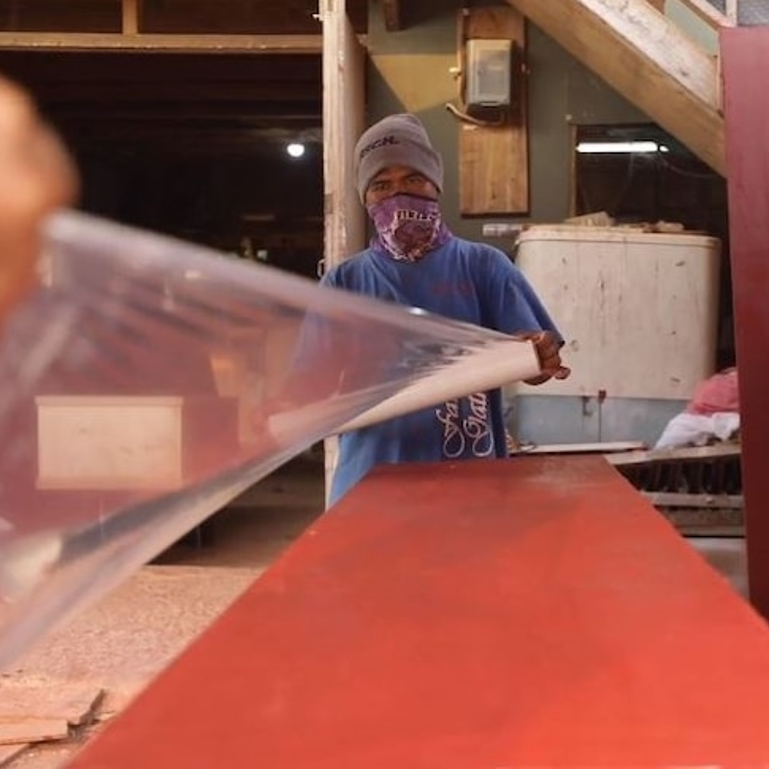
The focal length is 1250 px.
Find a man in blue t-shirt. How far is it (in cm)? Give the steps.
Location: (433, 289)
Edges: (405, 114), (452, 457)
Size in the image = √((452 - 405)² + (457 - 114)²) = 346 px
Real size ≈ 79.1 cm
Depth = focal length × real size / size in the image = 1250 × 79.1 / 346 = 285.8 cm
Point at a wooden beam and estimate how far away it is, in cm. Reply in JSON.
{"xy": [143, 42], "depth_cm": 489.2}
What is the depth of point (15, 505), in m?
1.520
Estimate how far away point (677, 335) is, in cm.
456.0
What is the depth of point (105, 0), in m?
5.016
